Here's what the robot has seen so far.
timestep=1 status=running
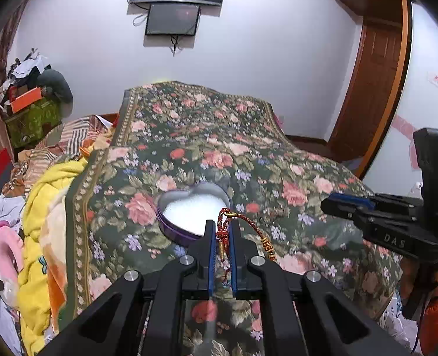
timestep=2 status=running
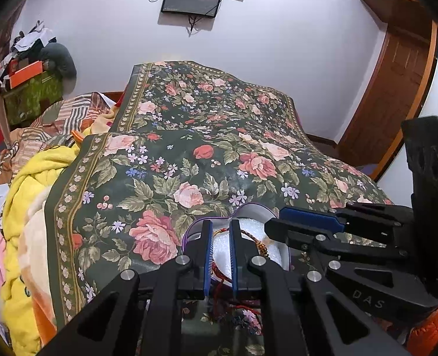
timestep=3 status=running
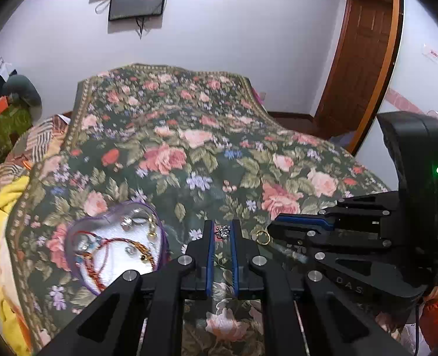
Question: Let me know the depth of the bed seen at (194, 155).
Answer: 23.6 cm

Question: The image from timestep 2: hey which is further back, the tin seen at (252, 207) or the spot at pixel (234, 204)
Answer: The spot at pixel (234, 204)

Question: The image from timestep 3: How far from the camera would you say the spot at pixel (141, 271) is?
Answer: 12.2 cm

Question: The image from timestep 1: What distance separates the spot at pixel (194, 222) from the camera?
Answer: 22.0 cm

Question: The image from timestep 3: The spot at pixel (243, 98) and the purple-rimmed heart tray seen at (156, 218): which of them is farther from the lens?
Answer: The spot at pixel (243, 98)

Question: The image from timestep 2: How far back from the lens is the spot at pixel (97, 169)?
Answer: 19.5 cm

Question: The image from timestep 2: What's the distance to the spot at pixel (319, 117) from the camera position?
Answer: 180.0 cm

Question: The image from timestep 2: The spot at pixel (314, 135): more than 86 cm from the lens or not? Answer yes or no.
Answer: Yes

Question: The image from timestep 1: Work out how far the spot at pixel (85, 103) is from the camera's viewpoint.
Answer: 117.8 cm

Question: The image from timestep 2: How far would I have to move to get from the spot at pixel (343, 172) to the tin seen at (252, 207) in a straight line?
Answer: 26.5 cm

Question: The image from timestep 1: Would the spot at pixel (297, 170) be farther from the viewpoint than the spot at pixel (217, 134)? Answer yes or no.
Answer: No

